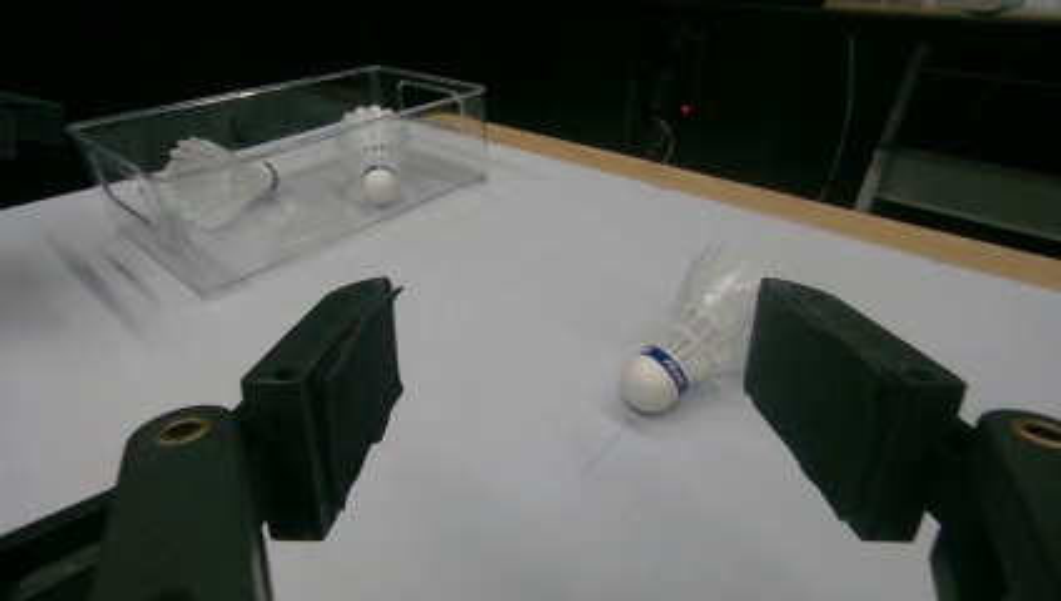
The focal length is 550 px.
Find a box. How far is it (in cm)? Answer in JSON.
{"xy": [241, 176], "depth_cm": 30.9}
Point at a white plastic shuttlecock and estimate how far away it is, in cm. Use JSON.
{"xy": [696, 351], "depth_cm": 23.4}
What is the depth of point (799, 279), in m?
0.331
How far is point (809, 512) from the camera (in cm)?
19.8
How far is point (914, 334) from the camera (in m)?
0.284
